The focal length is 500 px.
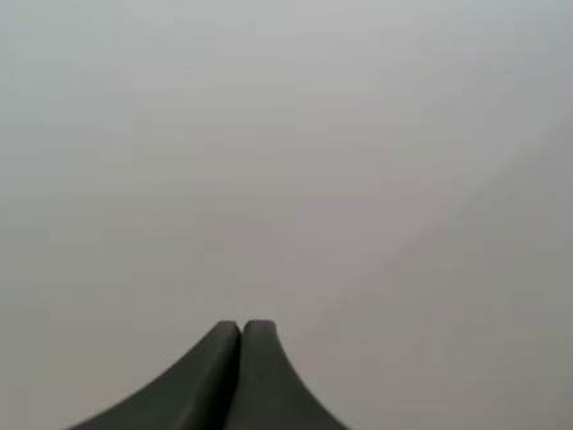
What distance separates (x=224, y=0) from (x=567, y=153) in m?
0.327

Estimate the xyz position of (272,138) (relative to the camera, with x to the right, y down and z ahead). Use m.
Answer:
(-0.012, -0.068, 0.445)

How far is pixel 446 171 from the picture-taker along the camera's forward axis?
1.466ft

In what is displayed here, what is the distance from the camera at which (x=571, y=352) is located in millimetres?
497

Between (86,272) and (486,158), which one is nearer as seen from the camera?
(486,158)

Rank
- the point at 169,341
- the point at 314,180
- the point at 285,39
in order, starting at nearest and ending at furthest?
the point at 285,39 → the point at 314,180 → the point at 169,341

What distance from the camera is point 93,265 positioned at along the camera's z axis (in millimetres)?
493

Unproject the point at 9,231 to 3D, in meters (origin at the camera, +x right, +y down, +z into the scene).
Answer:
(-0.266, 0.015, 0.486)

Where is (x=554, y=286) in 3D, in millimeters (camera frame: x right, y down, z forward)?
(260, 69, 476)

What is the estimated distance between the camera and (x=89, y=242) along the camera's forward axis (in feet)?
1.591

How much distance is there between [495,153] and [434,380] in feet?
0.793

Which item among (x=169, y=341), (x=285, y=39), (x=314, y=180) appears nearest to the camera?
(x=285, y=39)

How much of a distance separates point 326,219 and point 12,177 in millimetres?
296

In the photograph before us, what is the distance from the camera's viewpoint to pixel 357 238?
471mm

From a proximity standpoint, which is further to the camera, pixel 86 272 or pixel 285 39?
pixel 86 272

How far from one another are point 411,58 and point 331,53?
68 mm

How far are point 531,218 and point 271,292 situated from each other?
0.840ft

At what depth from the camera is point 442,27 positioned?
40.8cm

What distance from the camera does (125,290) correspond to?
50.0 centimetres

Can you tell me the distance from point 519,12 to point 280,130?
0.731 feet

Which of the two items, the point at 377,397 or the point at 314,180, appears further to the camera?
the point at 377,397

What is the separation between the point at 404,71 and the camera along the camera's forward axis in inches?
16.58

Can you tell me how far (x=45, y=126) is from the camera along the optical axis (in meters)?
0.453
